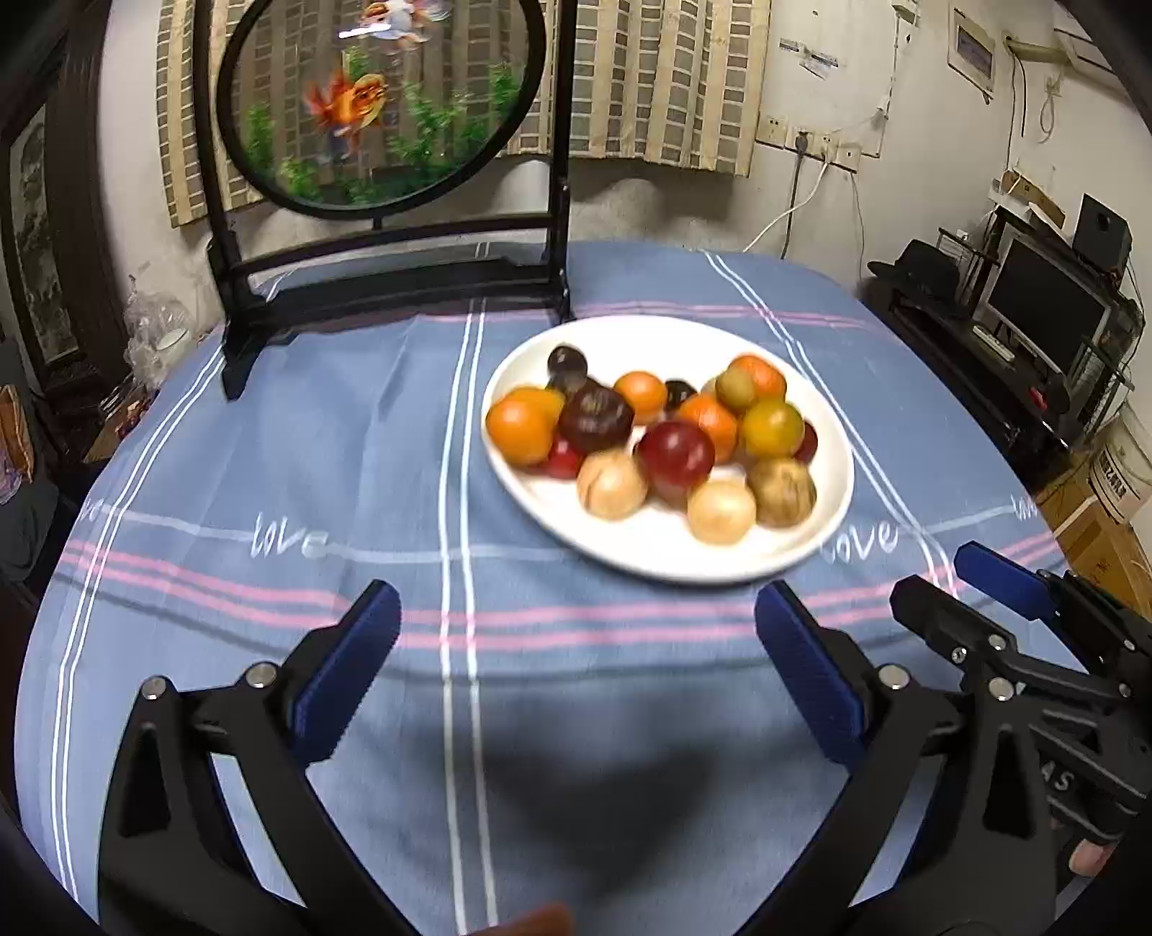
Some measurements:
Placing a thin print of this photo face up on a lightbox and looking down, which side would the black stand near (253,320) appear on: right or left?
Left.

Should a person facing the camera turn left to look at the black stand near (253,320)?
No.

